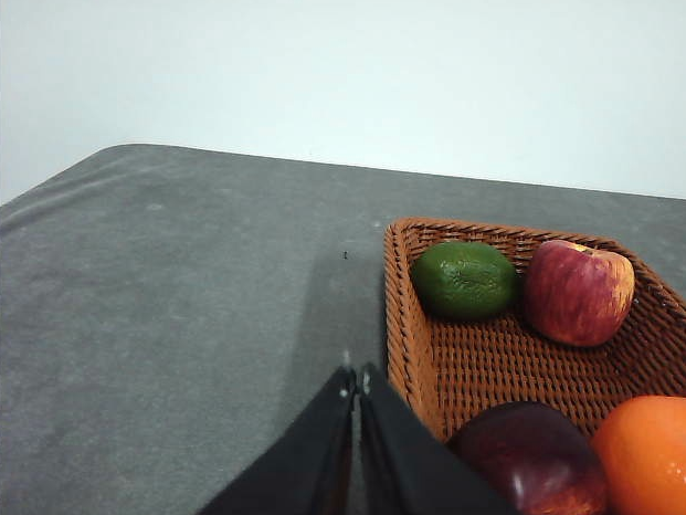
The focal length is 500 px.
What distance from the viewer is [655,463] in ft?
0.666

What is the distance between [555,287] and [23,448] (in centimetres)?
32.2

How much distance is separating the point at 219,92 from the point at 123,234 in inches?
11.84

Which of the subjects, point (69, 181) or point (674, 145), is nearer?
point (69, 181)

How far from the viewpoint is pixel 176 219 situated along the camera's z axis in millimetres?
522

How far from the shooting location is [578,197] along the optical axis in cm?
69.7

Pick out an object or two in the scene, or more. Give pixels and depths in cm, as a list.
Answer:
- dark red-purple fruit (531, 463): 19.1 cm
- green fruit (466, 279): 34.9 cm

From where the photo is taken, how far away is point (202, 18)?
0.655 meters

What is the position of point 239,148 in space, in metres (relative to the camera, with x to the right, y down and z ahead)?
(-0.150, -0.157, 0.732)

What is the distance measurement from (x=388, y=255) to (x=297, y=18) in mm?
432

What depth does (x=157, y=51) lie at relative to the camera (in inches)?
26.65

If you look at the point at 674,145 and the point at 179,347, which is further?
the point at 674,145

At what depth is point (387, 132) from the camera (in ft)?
2.333

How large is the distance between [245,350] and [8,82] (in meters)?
0.613

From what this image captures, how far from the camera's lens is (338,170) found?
0.715 m

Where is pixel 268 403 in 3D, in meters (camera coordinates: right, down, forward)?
(-0.044, 0.087, 0.301)

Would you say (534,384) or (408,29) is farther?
(408,29)

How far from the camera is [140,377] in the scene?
0.311 m
